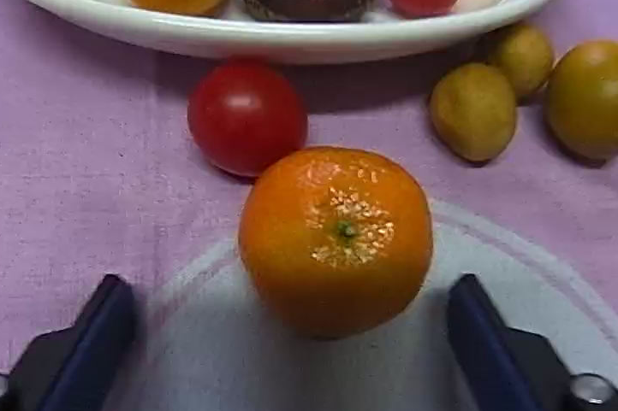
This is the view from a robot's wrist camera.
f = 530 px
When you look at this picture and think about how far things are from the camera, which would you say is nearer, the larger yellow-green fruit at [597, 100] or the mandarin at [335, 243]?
The mandarin.
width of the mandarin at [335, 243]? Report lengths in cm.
4.2 centimetres.
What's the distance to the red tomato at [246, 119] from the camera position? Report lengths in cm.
12.4 centimetres.
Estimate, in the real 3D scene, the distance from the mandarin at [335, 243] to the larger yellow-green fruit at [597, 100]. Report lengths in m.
0.091 metres.
